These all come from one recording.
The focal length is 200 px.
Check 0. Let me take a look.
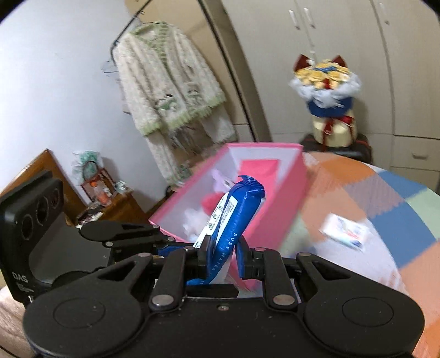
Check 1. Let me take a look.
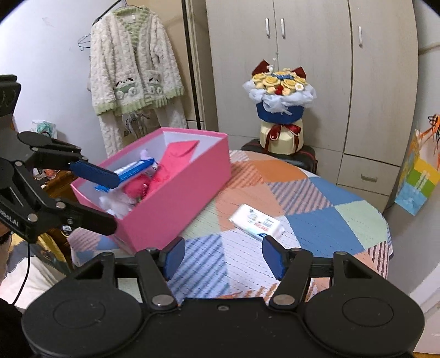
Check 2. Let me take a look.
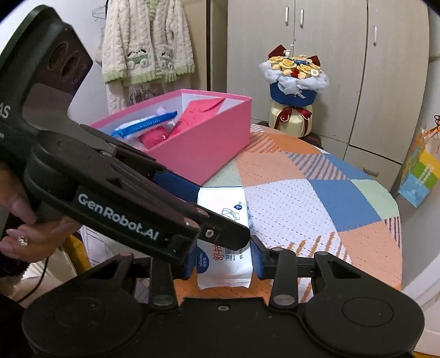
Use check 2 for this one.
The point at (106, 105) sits 54.7 inches from the camera.
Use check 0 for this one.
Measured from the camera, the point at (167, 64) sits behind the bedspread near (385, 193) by 23.5 inches.
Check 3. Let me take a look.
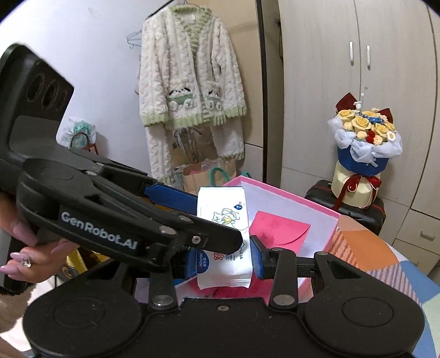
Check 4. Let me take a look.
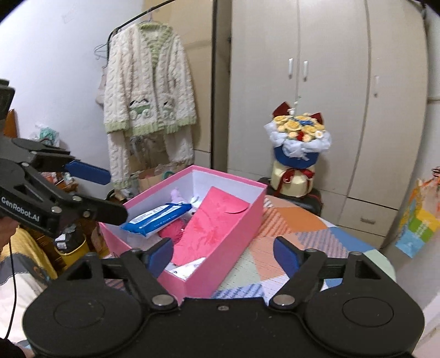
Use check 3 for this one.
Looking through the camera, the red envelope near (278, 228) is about 11.1 inches away.
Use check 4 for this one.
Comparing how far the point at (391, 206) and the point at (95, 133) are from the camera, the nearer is the point at (391, 206).
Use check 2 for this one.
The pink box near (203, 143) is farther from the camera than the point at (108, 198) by 9.5 inches.
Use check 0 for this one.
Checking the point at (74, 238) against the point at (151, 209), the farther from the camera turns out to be the point at (151, 209).
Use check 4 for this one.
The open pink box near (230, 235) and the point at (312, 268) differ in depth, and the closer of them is the point at (312, 268).
